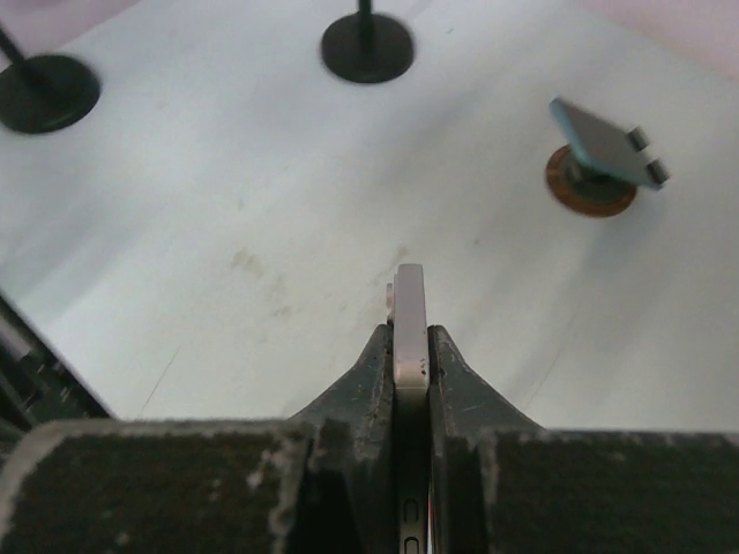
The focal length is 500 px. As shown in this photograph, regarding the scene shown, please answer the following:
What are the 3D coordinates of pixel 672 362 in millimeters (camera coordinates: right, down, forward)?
(260, 74, 403)

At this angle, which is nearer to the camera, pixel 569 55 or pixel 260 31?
pixel 569 55

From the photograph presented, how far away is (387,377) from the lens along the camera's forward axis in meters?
0.102

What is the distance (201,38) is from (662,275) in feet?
1.932

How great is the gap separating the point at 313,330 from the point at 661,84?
1.605 ft

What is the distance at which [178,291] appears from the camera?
466 millimetres

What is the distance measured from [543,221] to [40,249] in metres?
0.482

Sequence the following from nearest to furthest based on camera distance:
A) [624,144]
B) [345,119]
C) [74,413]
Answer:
[74,413], [624,144], [345,119]

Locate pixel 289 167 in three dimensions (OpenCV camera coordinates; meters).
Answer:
(-0.082, -0.113, 0.524)

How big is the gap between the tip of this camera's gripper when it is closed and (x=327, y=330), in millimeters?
296

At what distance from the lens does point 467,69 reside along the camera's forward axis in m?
0.578

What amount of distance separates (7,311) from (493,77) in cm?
54.4

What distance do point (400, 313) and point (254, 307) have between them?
0.352 metres

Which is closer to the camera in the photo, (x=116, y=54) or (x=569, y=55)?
(x=569, y=55)

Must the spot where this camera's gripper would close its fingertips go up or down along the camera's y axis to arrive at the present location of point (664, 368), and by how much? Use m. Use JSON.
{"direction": "down", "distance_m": 0.060}

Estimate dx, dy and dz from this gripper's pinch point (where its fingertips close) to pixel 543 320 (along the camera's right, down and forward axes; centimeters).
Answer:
(14.2, 2.0, 28.1)

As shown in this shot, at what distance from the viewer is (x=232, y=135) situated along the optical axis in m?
0.550

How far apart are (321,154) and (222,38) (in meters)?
0.228

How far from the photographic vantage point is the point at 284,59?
60.1 centimetres

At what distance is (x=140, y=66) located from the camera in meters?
0.607

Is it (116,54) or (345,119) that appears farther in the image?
(116,54)

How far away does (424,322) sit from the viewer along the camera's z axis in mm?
115

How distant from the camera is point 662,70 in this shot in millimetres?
562

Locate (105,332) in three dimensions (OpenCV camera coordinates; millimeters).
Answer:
(-228, 49, 452)

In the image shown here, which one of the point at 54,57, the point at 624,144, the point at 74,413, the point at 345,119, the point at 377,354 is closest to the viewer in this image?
the point at 377,354

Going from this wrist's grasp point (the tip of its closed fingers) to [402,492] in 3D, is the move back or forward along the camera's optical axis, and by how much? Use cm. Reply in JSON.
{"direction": "back", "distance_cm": 4.6}

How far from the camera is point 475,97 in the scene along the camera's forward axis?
0.557 meters
